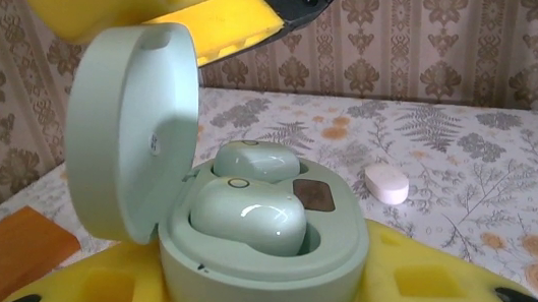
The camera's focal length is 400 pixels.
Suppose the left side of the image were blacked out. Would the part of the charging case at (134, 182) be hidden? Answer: yes
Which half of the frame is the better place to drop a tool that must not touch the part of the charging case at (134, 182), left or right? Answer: right
